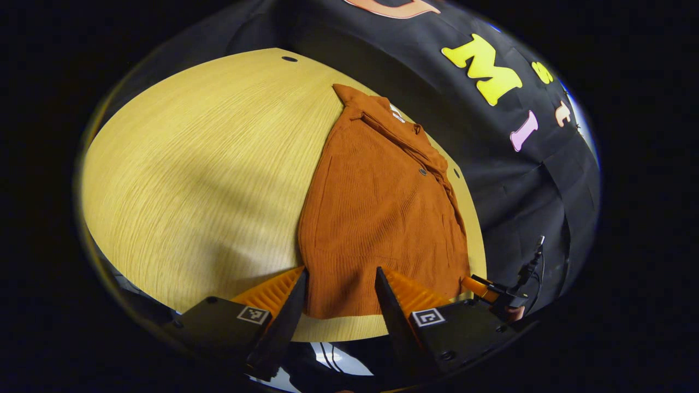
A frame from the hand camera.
Can you tell how far pixel (289, 183) is from the camera, in cm?
Answer: 17.7 centimeters
Can you tell how far pixel (345, 259) is from the camera, in cm?
Answer: 16.5 centimeters
Can you tell how far pixel (377, 323) is from the camera, in cm?
Answer: 15.7 centimeters
Can you tell how far pixel (251, 204) is from the camera, in cm?
Answer: 14.3 centimeters
Can you tell how far pixel (268, 183) is from the camera, in cm?
Answer: 16.2 centimeters
Can you tell how far pixel (335, 158) is from the camera, in cm?
Answer: 22.6 centimeters
Is pixel (315, 272) at less than 30 centimeters from the camera? (Y/N)
Answer: Y
